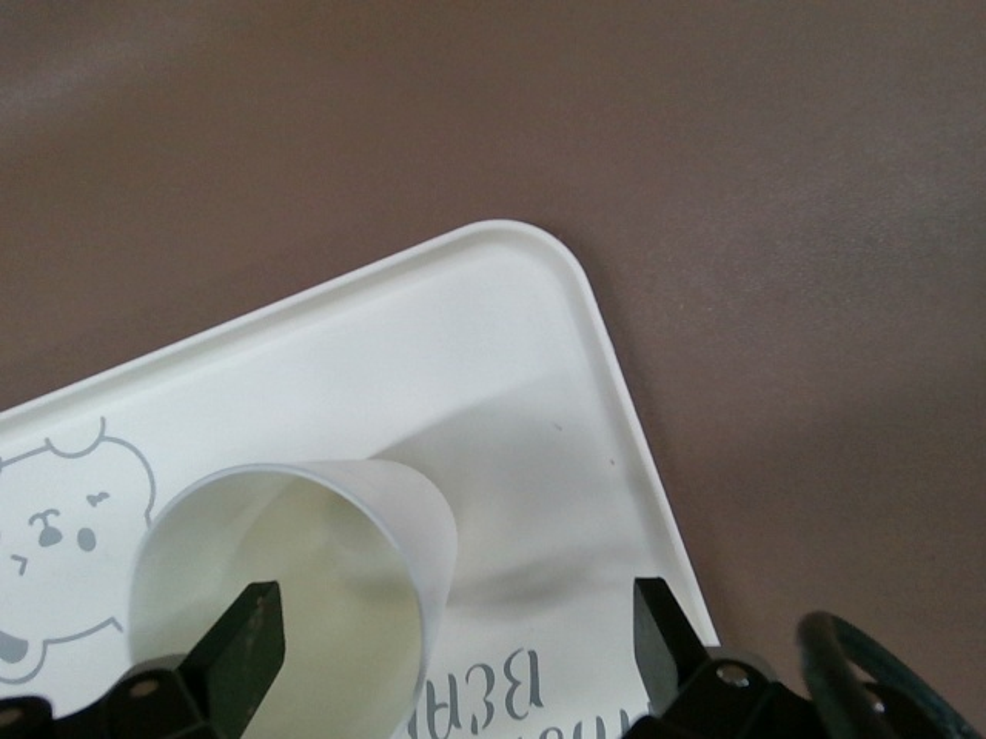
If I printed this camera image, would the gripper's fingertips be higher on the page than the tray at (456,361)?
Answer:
No.
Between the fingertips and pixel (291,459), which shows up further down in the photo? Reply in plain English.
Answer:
In the photo, the fingertips appear further down.
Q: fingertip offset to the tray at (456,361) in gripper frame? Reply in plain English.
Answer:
Your fingertips get to the tray if you move the hand 0.3 cm left, 5.7 cm up and 5.9 cm forward.
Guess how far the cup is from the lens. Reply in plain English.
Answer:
Relative to the camera, the cup sits at a depth of 21.6 cm.
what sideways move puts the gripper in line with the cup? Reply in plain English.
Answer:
The arm's lateral step to align the jaws with the cup is 4.0 cm left.
